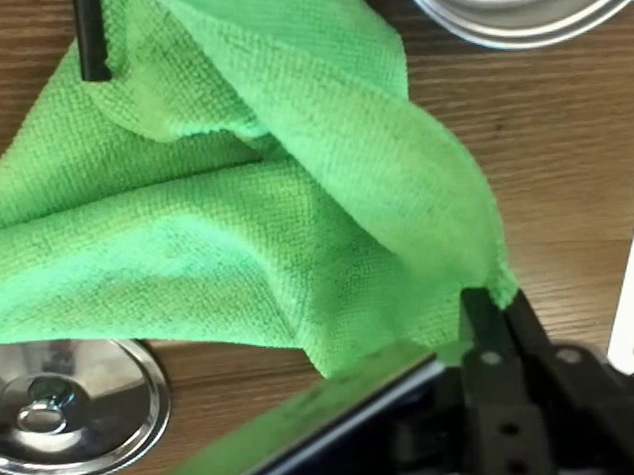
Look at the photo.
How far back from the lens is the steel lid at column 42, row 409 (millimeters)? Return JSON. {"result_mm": 283}
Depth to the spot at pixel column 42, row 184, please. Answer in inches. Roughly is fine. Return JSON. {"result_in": 9}
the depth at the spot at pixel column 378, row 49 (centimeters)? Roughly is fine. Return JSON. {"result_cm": 20}
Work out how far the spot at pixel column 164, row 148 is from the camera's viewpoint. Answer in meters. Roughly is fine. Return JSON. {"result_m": 0.22}
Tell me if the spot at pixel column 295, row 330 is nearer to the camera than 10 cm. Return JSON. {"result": false}
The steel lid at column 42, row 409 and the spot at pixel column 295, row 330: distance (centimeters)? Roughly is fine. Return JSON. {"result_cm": 13}
